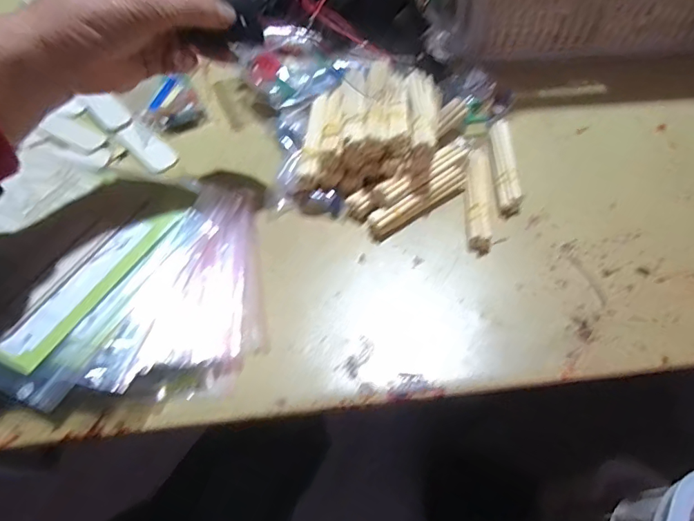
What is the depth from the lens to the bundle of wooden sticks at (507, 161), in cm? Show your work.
Opposite edges: (497, 120), (512, 215)
Actual size across the view ≈ 9.4 cm
Apparent size = √((512 − 497)² + (215 − 120)²) = 96 px
Focal length ≈ 450 px
Depth = focal length × actual size ÷ apparent size = 450 × 9.4 ÷ 96 = 44.1 cm
